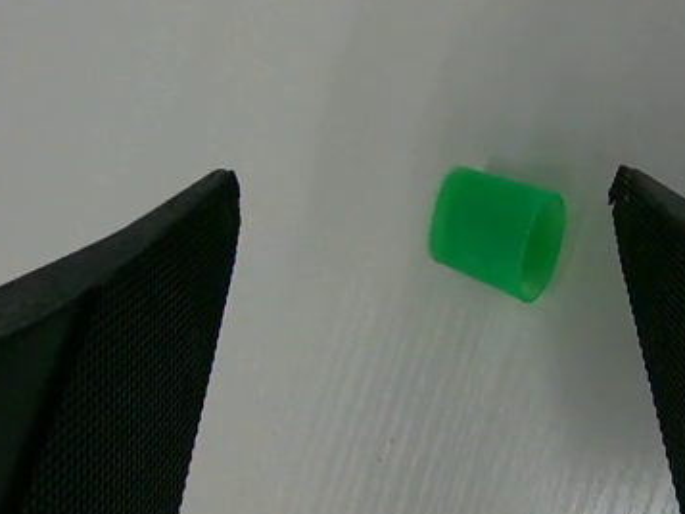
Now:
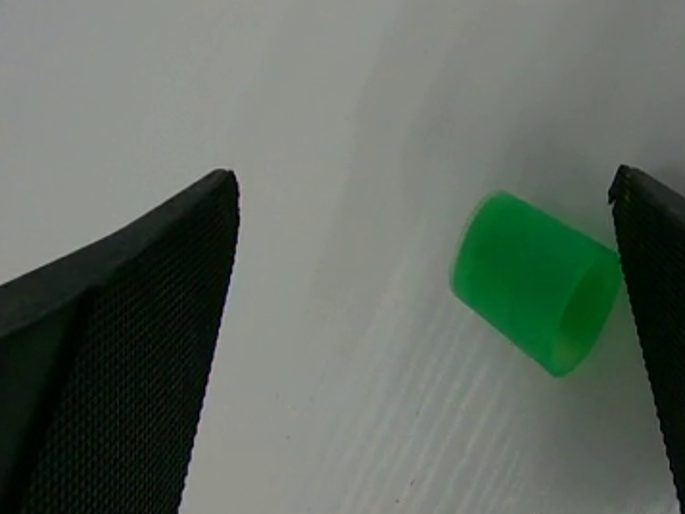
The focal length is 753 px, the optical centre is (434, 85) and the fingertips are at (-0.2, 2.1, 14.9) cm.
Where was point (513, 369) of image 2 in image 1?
[487, 307]
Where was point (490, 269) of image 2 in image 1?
[459, 231]
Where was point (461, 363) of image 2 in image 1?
[436, 317]
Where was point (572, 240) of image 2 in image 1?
[525, 194]
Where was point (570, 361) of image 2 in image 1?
[537, 288]
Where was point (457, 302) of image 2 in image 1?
[432, 262]
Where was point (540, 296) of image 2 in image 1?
[504, 244]
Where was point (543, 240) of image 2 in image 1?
[499, 193]
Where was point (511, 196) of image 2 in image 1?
[469, 169]
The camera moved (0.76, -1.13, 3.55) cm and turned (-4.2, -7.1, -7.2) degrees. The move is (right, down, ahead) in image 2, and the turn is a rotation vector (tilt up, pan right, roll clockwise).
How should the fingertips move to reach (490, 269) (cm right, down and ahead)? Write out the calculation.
In image 1: (459, 231)
Lens distortion: small
Without the rotation = (459, 231) rotated by (4.2, 7.1, 7.2) degrees = (537, 184)
Disparity in y = 184 - 269 = -85 px
Pixels from centre = 184 - 85 = 99 px
Depth = (focal length * move down - pixels from centre * move ahead) / disparity = (753 * (-1.13) - 99 * 3.55) / (-85) = (-850.89 - 351.45) / (-85) = -1202.34 / (-85) = 14.1 cm
Right of the camera = (x - centre x) * depth / focal length = (490 - 434) * 14.1 / 753 = 1.0 cm
Down from the camera = (y - centre y) * depth / focal length = (269 - 85) * 14.1 / 753 = 3.4 cm
From the fingertips = (right, down, depth) - fingertips = (1.0, 3.4, 14.1) - (-0.2, 2.1, 14.9) = (1.2, 1.3, -0.8) cm
Between the fingers? yes
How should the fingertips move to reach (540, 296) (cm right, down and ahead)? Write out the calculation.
In image 1: (504, 244)
Lens distortion: small
Without the rotation = (504, 244) rotated by (4.2, 7.1, 7.2) degrees = (581, 203)
Disparity in y = 203 - 296 = -93 px
Pixels from centre = 203 - 85 = 118 px
Depth = (focal length * move down - pixels from centre * move ahead) / disparity = (753 * (-1.13) - 118 * 3.55) / (-93) = (-850.89 - 418.9) / (-93) = -1269.79 / (-93) = 13.7 cm
Right of the camera = (x - centre x) * depth / focal length = (540 - 434) * 13.7 / 753 = 1.9 cm
Down from the camera = (y - centre y) * depth / focal length = (296 - 85) * 13.7 / 753 = 3.8 cm
From the fingertips = (right, down, depth) - fingertips = (1.9, 3.8, 13.7) - (-0.2, 2.1, 14.9) = (2.1, 1.7, -1.2) cm
Between the fingers? maybe
